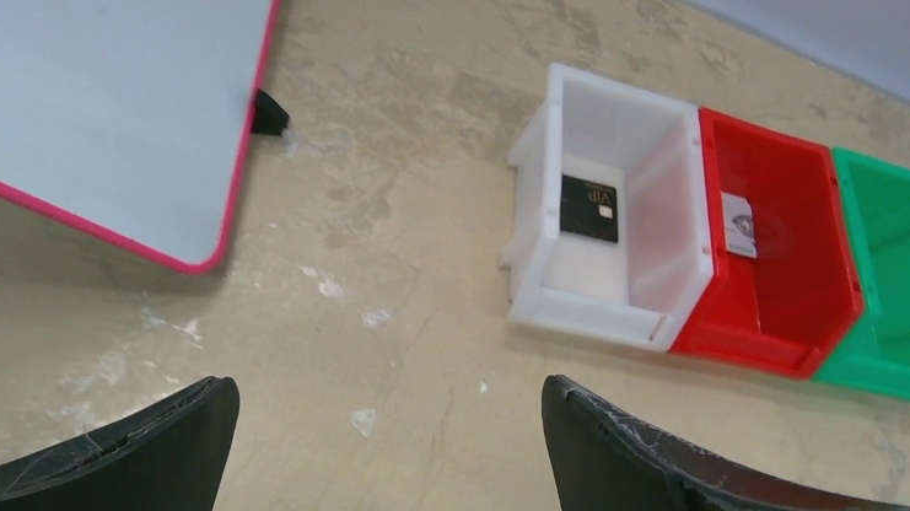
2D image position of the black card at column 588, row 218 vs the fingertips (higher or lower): Higher.
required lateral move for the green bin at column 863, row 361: Right.
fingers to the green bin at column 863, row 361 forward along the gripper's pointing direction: 0.142 meters.
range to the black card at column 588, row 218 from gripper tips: 0.327 meters.
